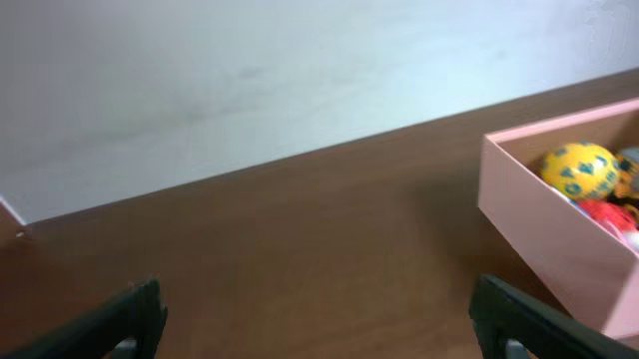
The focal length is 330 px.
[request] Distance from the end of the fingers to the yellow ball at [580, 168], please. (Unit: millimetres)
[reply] Close to 362 mm.
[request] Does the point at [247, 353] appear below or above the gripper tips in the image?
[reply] In the image, the point at [247, 353] is below the gripper tips.
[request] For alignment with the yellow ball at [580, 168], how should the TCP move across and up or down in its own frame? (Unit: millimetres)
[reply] Move 269 mm right and 62 mm down.
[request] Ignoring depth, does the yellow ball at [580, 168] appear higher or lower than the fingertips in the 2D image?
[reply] The yellow ball at [580, 168] is higher in the 2D image.
